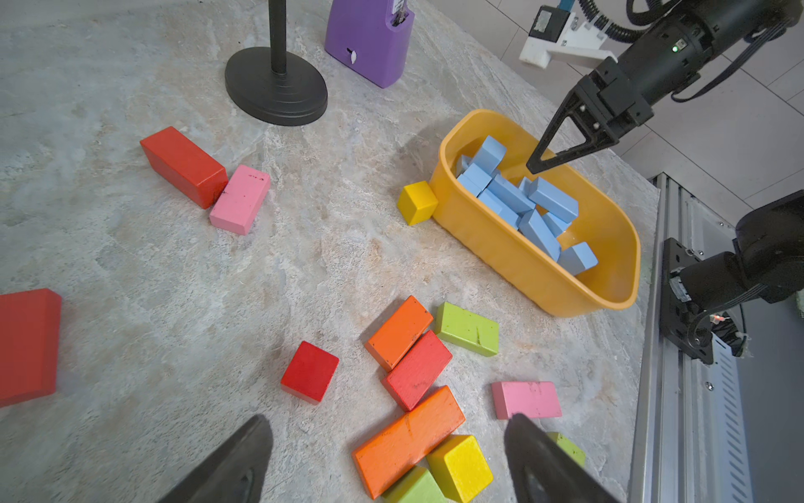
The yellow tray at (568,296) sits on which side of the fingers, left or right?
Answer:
right
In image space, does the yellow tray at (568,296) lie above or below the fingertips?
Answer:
above
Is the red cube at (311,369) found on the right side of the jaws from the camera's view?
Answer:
no
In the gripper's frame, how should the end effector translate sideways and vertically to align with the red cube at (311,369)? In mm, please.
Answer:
left by 53 mm and down by 55 mm
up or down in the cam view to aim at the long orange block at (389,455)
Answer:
down
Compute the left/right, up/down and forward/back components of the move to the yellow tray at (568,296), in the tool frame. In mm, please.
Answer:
right by 173 mm, down by 65 mm and forward by 169 mm
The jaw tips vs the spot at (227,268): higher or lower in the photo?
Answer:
lower
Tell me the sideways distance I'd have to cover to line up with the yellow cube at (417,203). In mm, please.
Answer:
right by 26 mm
